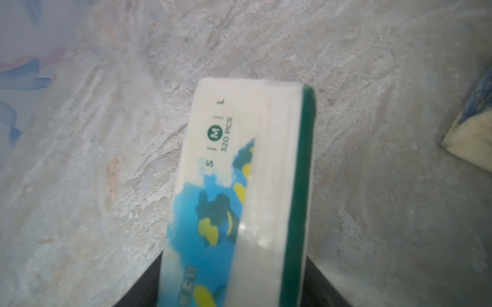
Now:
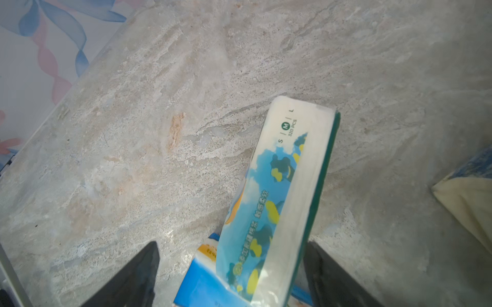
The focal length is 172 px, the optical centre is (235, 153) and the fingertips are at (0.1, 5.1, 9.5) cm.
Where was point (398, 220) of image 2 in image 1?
[416, 204]
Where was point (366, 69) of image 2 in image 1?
[307, 34]
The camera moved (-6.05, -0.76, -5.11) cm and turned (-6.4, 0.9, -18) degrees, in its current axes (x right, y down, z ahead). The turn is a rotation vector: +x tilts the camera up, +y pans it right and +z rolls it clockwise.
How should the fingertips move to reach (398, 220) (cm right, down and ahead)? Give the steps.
Match in image 1: (416, 204)
Lens distortion: small
With the camera's turn undone = (416, 204) rotated by (6.4, -0.9, 18) degrees = (383, 233)
Parallax in x = 383 − 398 = -15 px
Pixels from centre = 383 − 235 = 148 px
Depth = (focal length × move right − pixels from centre × move ahead) / parallax = (172 × (-6.05) − 148 × (-5.11)) / (-15) = (-1040.6 − (-756.28)) / (-15) = -284.32 / (-15) = 19.0 cm
Right of the camera ≈ 18.1 cm
Down from the camera ≈ 6.9 cm
From the fingertips = (right, down, depth) − fingertips = (18.1, 6.9, 19.0) − (0.1, 5.1, 9.5) = (18.0, 1.8, 9.5) cm
Between the fingers? no
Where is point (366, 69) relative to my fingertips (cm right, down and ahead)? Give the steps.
Match in image 1: (307, 34)
Lens distortion: small
With the camera's turn undone = (307, 34) rotated by (6.4, -0.9, 18) degrees = (348, 36)
Parallax in y = 36 − 69 = -33 px
Pixels from centre = 36 − 153 = -117 px
Depth = (focal length × move down − pixels from centre × move ahead) / parallax = (172 × (-0.76) − (-117) × (-5.11)) / (-33) = (-130.72 − 597.87) / (-33) = -728.59 / (-33) = 22.1 cm
Right of the camera ≈ 17.0 cm
Down from the camera ≈ -10.1 cm
From the fingertips = (right, down, depth) − fingertips = (17.0, -10.1, 22.1) − (0.1, 5.1, 9.5) = (16.9, -15.2, 12.6) cm
Between the fingers? no
